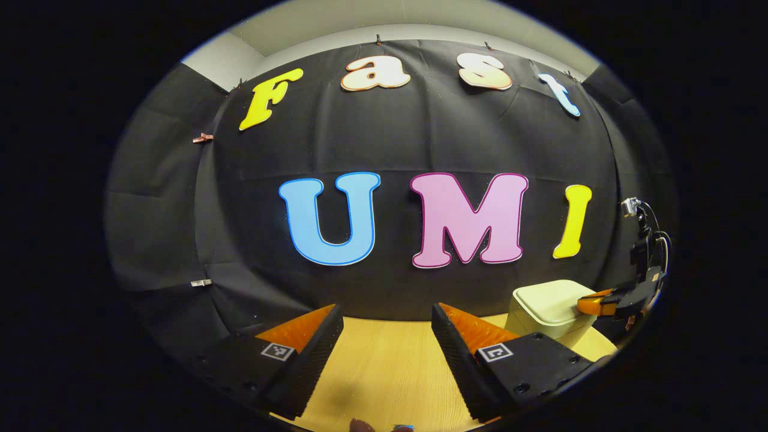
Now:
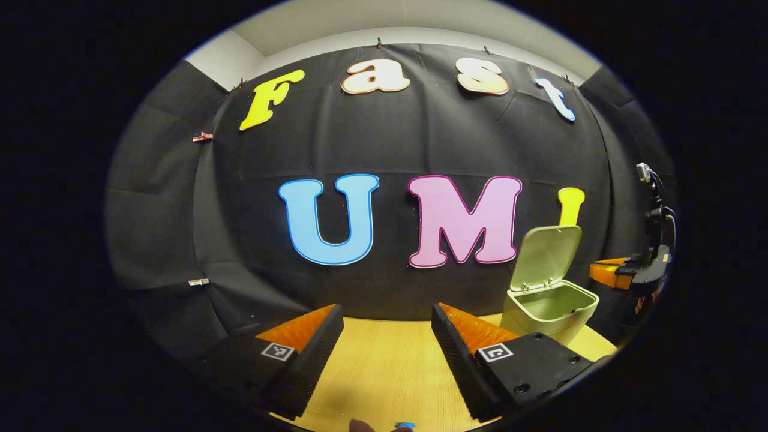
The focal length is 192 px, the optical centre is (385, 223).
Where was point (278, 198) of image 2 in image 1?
[279, 198]
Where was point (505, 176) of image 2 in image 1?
[511, 173]
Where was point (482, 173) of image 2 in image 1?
[487, 170]
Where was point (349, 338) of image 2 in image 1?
[352, 339]
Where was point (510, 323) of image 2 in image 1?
[514, 324]
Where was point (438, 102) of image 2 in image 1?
[440, 98]
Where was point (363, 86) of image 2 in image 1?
[363, 83]
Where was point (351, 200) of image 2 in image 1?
[352, 199]
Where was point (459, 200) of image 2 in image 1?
[463, 198]
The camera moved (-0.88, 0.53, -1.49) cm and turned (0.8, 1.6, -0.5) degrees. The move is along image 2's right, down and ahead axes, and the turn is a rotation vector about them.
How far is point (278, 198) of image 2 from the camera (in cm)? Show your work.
In image 1: (279, 198)
Lens distortion: too large to triangulate
Estimated depth: about 56.5 cm
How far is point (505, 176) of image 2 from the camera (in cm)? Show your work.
In image 1: (511, 173)
Lens distortion: too large to triangulate
Estimated depth: about 48.7 cm
